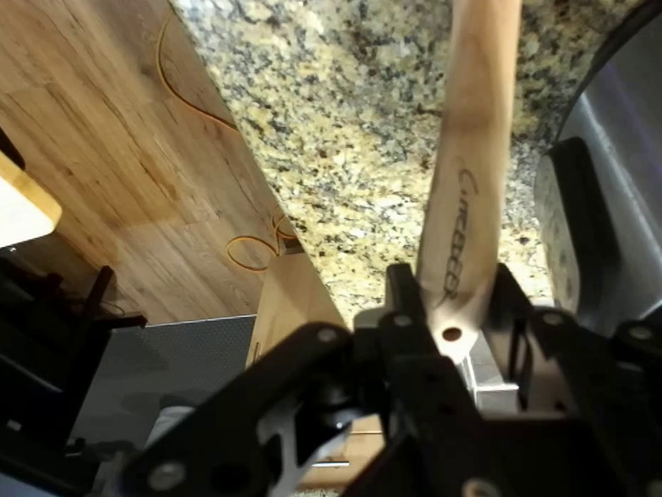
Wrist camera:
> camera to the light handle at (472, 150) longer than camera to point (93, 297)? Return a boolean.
False
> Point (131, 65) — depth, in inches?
54.0 inches.
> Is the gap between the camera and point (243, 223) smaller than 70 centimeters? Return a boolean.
False
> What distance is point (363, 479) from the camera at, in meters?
0.083 meters.
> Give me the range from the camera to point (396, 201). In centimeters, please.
40.9 centimeters.
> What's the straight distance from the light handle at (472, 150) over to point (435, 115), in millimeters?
211 millimeters.
